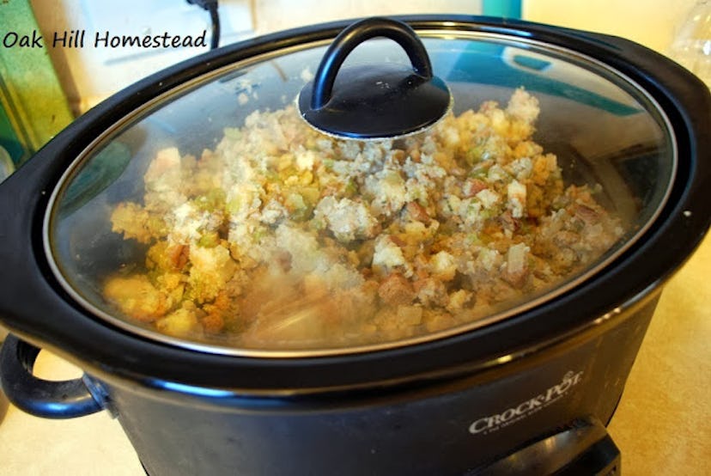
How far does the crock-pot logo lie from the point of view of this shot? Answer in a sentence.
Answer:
The distance from the camera to the crock-pot logo comes out to 38.0 cm.
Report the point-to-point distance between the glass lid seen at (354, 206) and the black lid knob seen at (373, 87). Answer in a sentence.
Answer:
The real-world distance between the glass lid seen at (354, 206) and the black lid knob seen at (373, 87) is approximately 6.2 cm.
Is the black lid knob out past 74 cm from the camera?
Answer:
No
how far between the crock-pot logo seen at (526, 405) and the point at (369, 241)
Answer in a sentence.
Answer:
The real-world distance between the crock-pot logo seen at (526, 405) and the point at (369, 241) is approximately 10.3 cm.
